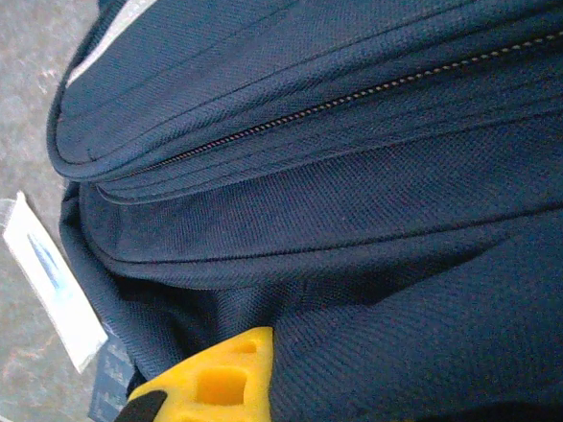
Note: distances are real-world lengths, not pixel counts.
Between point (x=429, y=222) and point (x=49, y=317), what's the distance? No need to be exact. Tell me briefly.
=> 21 inches or so.
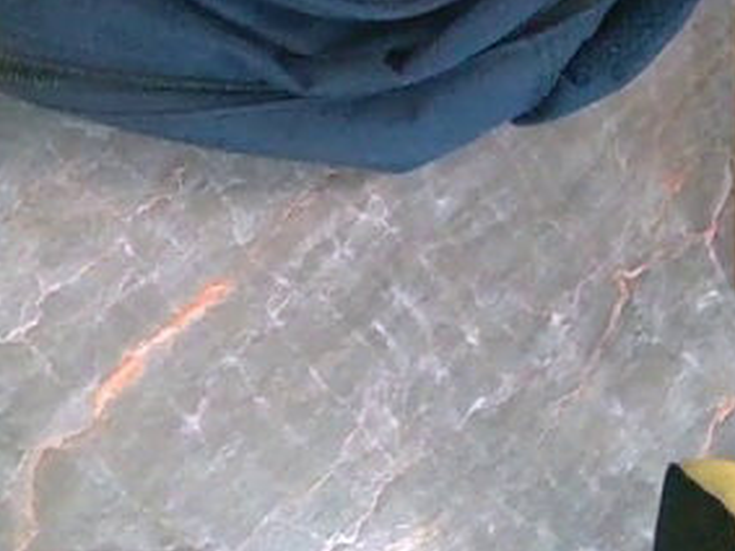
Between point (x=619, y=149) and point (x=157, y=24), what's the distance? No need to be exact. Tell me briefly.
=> 8 inches or so.
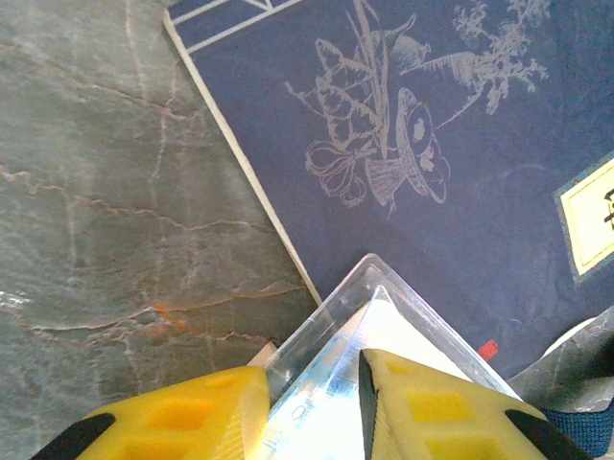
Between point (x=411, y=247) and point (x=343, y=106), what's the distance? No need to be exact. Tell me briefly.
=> 2 inches or so.
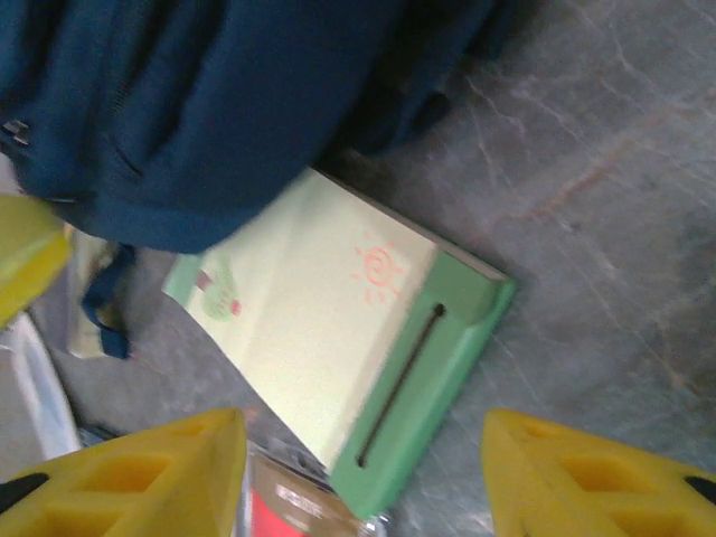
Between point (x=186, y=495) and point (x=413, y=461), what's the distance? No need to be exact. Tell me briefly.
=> 4 inches or so.
